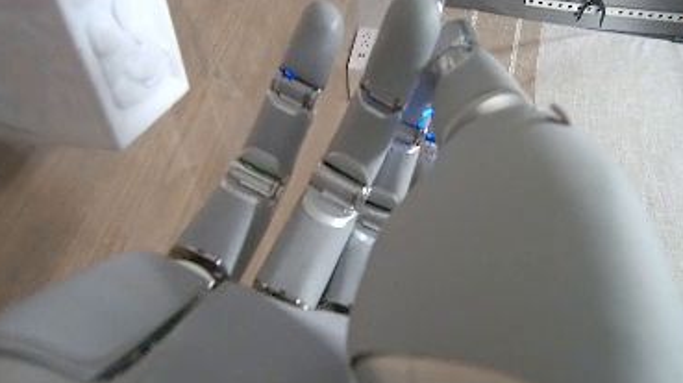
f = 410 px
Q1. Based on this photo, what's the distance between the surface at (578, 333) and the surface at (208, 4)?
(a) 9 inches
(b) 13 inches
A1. (b)

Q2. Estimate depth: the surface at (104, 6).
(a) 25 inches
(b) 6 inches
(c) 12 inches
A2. (b)

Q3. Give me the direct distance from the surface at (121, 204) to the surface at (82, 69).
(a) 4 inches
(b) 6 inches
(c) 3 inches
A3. (a)

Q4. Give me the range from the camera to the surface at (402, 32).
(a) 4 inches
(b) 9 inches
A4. (a)

